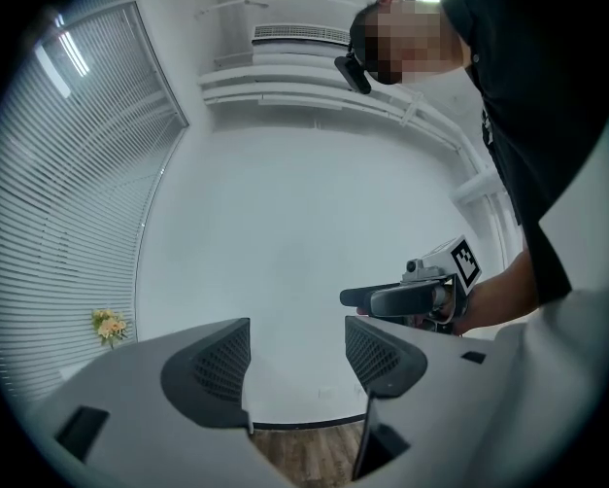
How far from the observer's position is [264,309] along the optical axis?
92.3 cm

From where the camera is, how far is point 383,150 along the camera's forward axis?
1.438m

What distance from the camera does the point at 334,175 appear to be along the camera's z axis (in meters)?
1.263

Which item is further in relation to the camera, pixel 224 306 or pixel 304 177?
pixel 304 177

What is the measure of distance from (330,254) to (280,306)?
20.57 inches

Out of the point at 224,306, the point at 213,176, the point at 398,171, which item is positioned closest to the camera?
the point at 224,306

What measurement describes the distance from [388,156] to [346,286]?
5.091 ft

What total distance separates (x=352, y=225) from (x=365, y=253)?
10.02 inches

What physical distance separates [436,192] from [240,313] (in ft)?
7.967

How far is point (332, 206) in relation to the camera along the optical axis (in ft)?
3.867

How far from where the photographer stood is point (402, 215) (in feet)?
4.120

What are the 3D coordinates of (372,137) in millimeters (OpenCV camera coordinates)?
(830, -1311, 1469)

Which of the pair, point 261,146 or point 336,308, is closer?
point 336,308

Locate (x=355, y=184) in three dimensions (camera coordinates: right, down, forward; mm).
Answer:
(479, -560, 1268)

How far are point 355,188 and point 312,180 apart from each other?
40.0cm

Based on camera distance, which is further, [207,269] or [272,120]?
[272,120]

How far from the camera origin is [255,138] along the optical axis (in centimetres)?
127.9

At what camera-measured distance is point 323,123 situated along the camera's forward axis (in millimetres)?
1432

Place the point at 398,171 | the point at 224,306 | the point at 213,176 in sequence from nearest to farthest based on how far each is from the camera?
1. the point at 224,306
2. the point at 213,176
3. the point at 398,171

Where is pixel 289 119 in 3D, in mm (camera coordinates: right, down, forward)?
(-172, -1458, 1400)

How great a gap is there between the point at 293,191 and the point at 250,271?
724 mm

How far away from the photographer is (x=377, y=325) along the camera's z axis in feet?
0.230

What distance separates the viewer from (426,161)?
1.517m
